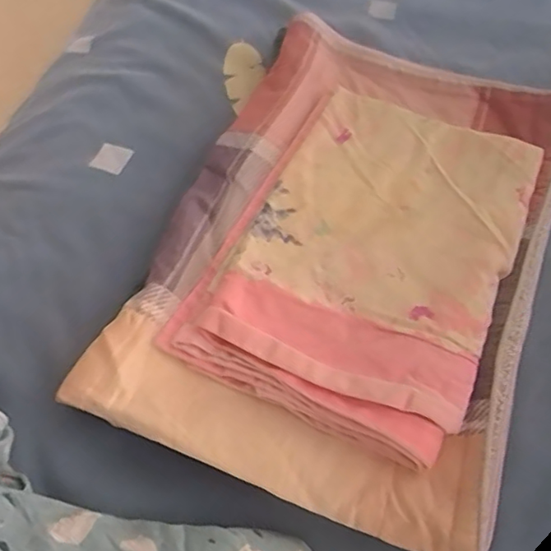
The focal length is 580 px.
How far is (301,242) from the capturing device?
427 mm

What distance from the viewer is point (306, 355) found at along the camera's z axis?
36.6cm

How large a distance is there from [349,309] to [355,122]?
0.181m

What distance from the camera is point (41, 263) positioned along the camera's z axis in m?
0.454

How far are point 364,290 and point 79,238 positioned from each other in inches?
9.19

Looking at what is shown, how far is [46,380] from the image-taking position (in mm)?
402

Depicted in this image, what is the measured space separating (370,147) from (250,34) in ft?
0.766

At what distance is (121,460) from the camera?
0.378 metres

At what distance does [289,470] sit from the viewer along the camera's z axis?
33.8 cm

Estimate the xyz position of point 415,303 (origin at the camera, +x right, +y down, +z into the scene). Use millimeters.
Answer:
(95, 19, 387)

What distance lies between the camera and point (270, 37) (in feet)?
2.011

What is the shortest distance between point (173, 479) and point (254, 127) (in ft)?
0.916

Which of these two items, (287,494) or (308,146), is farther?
(308,146)

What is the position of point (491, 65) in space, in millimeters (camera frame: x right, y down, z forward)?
(224, -218, 594)

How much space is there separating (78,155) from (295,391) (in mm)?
305

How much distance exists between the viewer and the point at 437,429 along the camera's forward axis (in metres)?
0.335

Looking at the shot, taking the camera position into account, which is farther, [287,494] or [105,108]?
[105,108]

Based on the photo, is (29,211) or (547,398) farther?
(29,211)

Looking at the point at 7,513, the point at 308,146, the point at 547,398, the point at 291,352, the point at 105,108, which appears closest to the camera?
the point at 7,513

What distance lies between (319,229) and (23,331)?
230 millimetres

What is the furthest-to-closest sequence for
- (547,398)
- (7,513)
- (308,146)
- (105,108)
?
(105,108), (308,146), (547,398), (7,513)

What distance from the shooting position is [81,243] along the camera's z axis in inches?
18.28

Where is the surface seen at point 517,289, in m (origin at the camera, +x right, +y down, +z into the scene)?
(0.170, 0.010, 0.400)
